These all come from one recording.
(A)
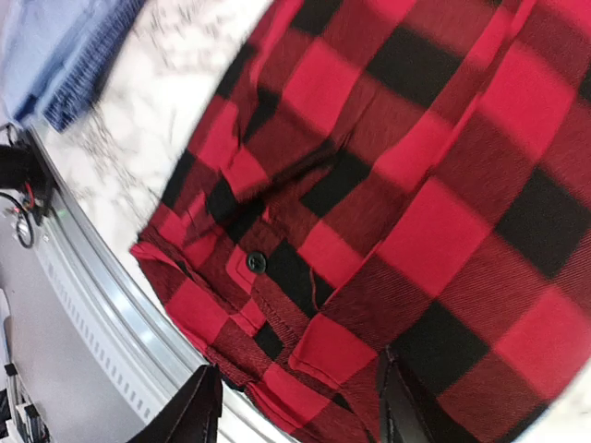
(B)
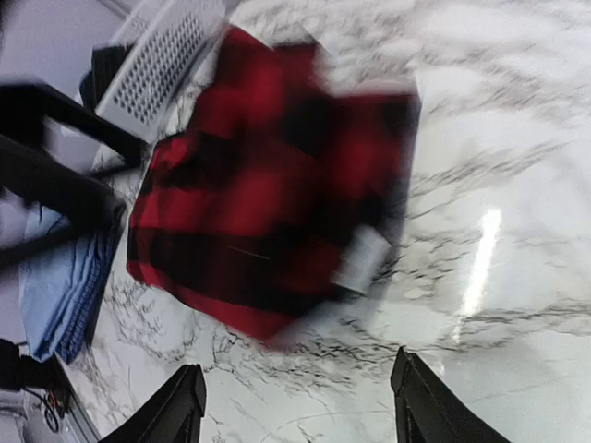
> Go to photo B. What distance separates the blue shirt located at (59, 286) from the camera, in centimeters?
35.5 centimeters
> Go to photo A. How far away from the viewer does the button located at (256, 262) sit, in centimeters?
16.2 centimeters
